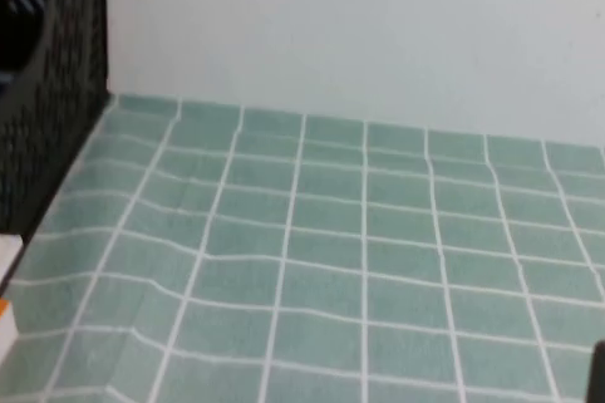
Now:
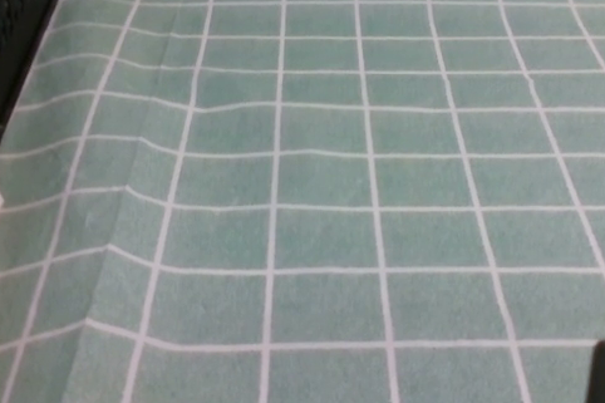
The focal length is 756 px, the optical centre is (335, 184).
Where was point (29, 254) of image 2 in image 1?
[30, 385]
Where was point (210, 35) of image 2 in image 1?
[226, 185]
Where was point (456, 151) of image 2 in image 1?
[445, 326]
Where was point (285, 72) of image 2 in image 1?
[292, 228]
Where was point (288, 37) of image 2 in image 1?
[298, 194]
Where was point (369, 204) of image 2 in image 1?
[359, 370]
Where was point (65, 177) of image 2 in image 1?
[75, 311]
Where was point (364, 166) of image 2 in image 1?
[357, 331]
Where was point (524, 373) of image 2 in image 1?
out of view
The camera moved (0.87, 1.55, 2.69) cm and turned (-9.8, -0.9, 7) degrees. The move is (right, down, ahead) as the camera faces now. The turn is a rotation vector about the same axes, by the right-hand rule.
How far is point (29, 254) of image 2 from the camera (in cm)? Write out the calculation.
In image 1: (30, 385)
Lens distortion: small
With the camera's turn undone = (30, 385) rotated by (9.8, 0.9, -7) degrees = (72, 284)
Disparity in x = 72 − 29 = 43 px
Pixels from centre = 72 − 335 = -263 px
Depth = (focal length × move right − pixels from centre × move ahead) ÷ disparity = (756 × 0.87 − (-263) × 2.69) ÷ 43 = (657.72 − (-707.47)) ÷ 43 = 1365.19 ÷ 43 = 31.7 cm
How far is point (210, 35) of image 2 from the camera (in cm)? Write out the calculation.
In image 1: (226, 185)
Lens distortion: small
With the camera's turn undone = (226, 185) rotated by (9.8, 0.9, -7) degrees = (230, 68)
Disparity in y = 68 − 35 = 33 px
Pixels from centre = 68 − 184 = -116 px
Depth = (focal length × move down − pixels from centre × move ahead) ÷ disparity = (756 × 1.55 − (-116) × 2.69) ÷ 33 = (1171.8 − (-312.04)) ÷ 33 = 1483.84 ÷ 33 = 45.0 cm
